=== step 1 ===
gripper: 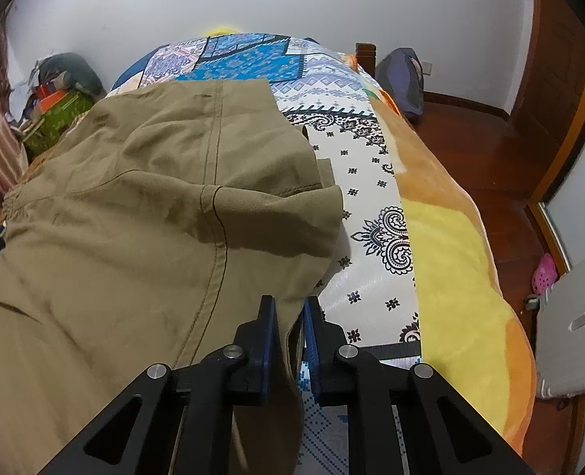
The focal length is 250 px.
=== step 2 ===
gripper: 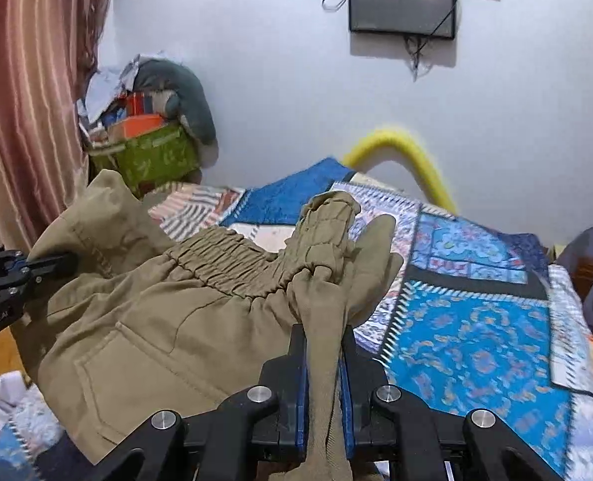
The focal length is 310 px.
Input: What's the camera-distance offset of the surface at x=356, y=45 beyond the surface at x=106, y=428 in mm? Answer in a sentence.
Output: Measured from the camera, the surface at x=356, y=45 sits behind the surface at x=106, y=428 by 923 millimetres.
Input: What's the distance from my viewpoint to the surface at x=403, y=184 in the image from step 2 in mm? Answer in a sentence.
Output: From the lens, the surface at x=403, y=184 in the image from step 2 is about 1268 millimetres away.
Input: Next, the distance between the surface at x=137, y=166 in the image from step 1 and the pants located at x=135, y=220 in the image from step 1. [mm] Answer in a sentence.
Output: The actual distance between the surface at x=137, y=166 in the image from step 1 and the pants located at x=135, y=220 in the image from step 1 is close to 39 millimetres.
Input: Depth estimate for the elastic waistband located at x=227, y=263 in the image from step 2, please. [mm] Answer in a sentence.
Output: Relative to the camera, the elastic waistband located at x=227, y=263 in the image from step 2 sits at a depth of 223 millimetres.
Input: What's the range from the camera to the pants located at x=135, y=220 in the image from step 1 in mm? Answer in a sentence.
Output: Relative to the camera, the pants located at x=135, y=220 in the image from step 1 sits at a depth of 127 millimetres.
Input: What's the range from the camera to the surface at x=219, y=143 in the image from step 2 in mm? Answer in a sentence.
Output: In camera coordinates, the surface at x=219, y=143 in the image from step 2 has a depth of 1554 millimetres.
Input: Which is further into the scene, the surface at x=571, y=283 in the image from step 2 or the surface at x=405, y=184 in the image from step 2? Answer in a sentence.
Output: When the surface at x=571, y=283 in the image from step 2 and the surface at x=405, y=184 in the image from step 2 are compared by camera distance, the farther is the surface at x=405, y=184 in the image from step 2.
